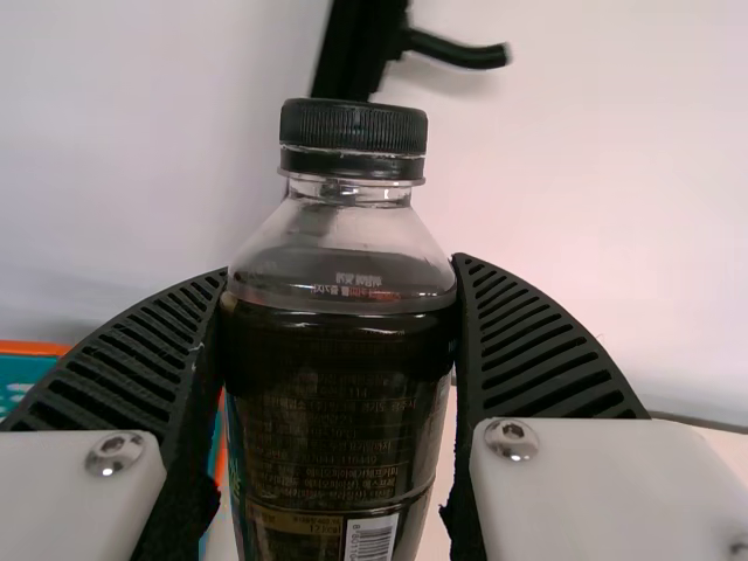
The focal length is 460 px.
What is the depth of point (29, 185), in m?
0.40
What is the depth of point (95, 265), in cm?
46.8
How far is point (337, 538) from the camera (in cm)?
10.6
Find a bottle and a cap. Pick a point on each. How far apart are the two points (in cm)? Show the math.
Bottle: at (339, 316), depth ≈ 9.4 cm
Cap: at (331, 137), depth ≈ 10.1 cm
Gap across the image ≈ 3.9 cm
Depth gap = 10.1 - 9.4 = 0.7 cm
Distance = sqrt(gap across the image^2 + depth gap^2) = sqrt(3.9^2 + 0.7^2) = 4.0 cm
